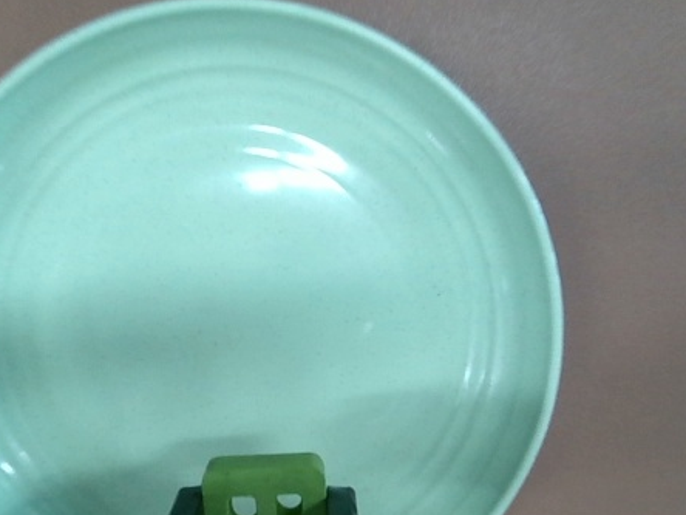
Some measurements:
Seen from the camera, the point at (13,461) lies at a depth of 18.3cm.
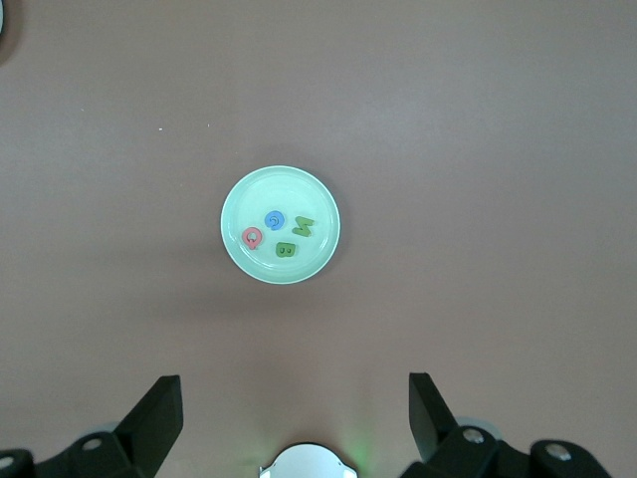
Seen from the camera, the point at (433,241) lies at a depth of 66.3cm.
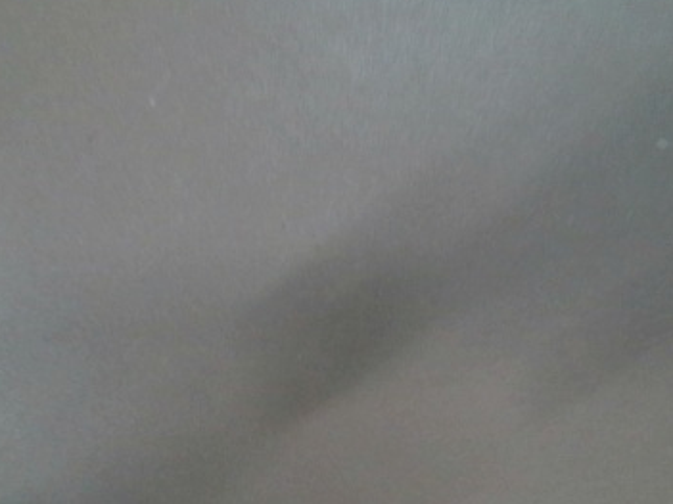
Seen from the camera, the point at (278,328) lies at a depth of 22.4cm.
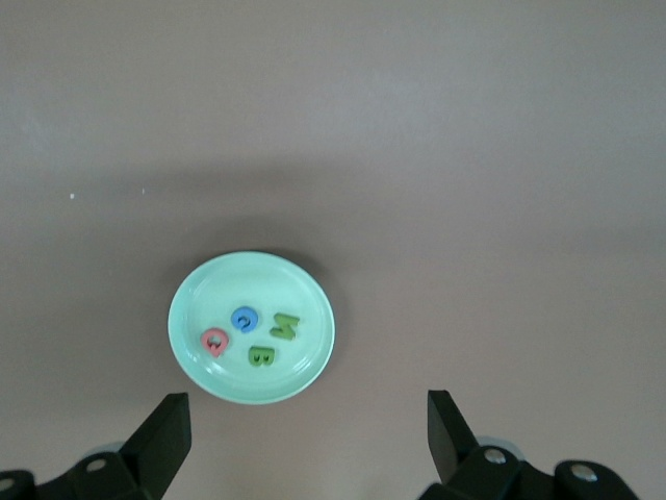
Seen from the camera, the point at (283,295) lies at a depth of 49.3cm.
